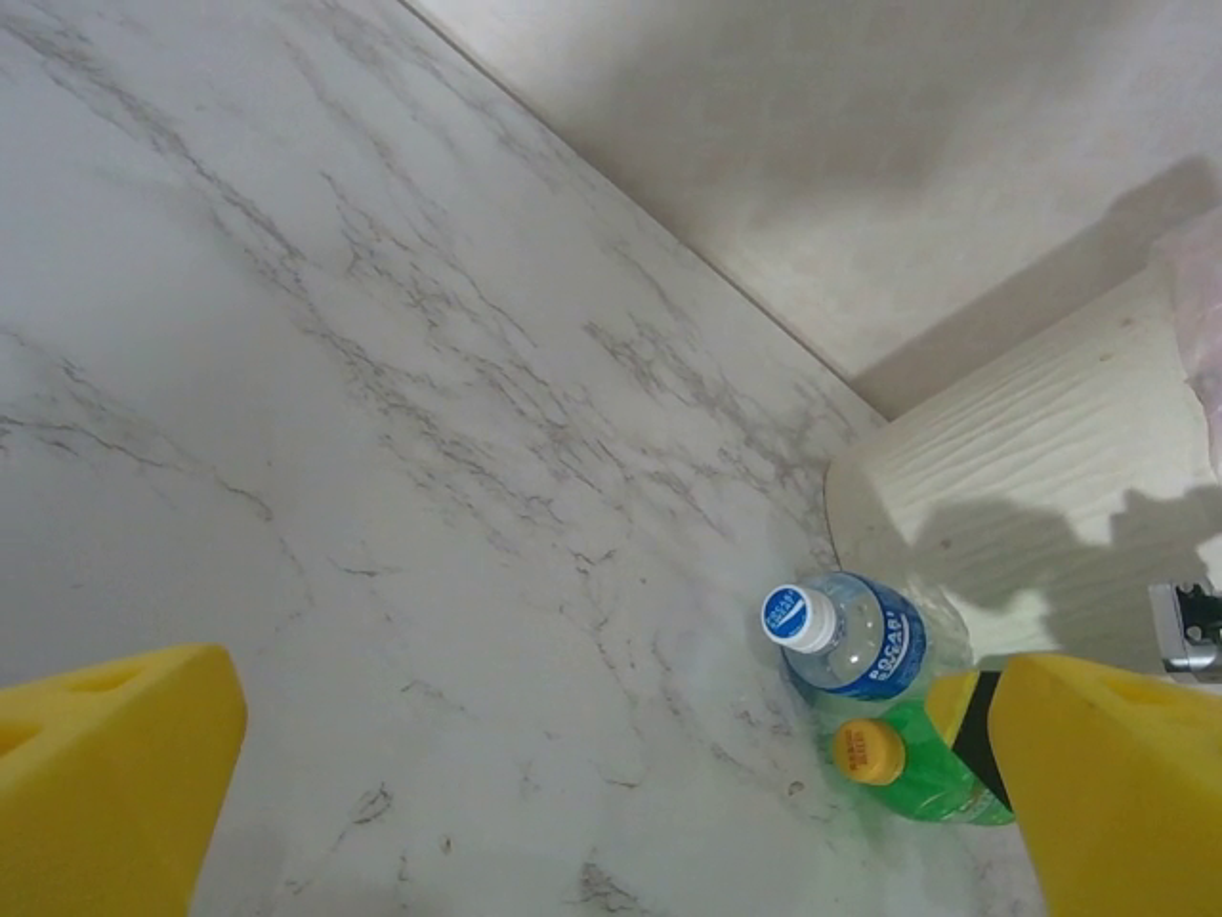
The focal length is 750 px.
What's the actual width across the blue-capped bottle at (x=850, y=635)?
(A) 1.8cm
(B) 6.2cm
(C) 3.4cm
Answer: (B) 6.2cm
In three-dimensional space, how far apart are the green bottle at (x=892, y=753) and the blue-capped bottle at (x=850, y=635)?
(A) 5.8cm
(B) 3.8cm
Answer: (A) 5.8cm
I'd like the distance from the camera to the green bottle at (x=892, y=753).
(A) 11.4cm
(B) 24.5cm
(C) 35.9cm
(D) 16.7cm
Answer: (C) 35.9cm
